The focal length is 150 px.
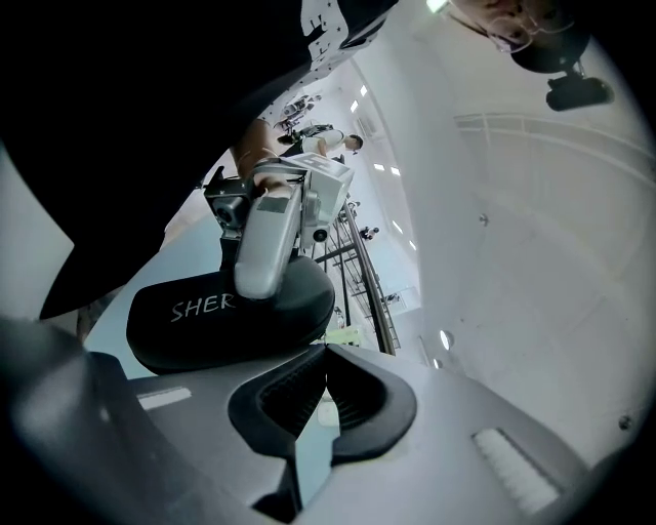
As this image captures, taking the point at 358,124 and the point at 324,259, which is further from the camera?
the point at 358,124

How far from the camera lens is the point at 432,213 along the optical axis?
282.6 centimetres

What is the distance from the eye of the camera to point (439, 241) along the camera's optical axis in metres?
3.162

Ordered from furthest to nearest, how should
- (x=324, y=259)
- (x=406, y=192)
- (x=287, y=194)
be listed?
(x=406, y=192) > (x=324, y=259) > (x=287, y=194)

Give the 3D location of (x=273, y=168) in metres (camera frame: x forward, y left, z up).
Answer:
(0.125, 0.051, 0.091)

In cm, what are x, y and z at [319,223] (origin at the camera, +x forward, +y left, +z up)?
(16.8, 1.0, 4.9)

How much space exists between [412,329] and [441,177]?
5180 millimetres

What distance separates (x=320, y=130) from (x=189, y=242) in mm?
2411

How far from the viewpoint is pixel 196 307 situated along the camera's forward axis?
6.9 centimetres

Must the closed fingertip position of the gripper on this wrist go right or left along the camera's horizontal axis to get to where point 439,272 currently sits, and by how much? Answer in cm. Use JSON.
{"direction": "right", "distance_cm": 301.7}

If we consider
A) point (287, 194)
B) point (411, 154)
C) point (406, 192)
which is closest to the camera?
point (287, 194)

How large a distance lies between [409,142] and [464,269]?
3257 mm

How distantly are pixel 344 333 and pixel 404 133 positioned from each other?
314.2 centimetres

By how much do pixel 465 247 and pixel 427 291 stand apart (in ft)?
5.952

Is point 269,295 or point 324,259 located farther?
point 324,259

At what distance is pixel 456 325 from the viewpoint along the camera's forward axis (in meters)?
3.940

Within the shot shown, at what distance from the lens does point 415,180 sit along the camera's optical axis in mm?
2518

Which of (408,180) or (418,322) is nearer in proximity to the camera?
(408,180)

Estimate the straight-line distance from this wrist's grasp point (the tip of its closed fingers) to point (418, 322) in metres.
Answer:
6.496

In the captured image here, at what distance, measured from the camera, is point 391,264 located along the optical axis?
5393mm

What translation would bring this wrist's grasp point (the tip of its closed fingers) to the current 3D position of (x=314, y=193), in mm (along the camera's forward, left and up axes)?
(33, 6, 123)

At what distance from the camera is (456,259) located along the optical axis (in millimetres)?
3216

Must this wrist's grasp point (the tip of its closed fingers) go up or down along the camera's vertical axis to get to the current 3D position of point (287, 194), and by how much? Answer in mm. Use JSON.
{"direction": "up", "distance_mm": 109}

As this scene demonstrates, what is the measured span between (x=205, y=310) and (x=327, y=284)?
3.06 inches

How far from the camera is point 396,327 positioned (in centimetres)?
532.8

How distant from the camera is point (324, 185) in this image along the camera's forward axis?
0.138 m

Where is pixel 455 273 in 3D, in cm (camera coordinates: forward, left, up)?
(341.4, -337.1, -17.0)
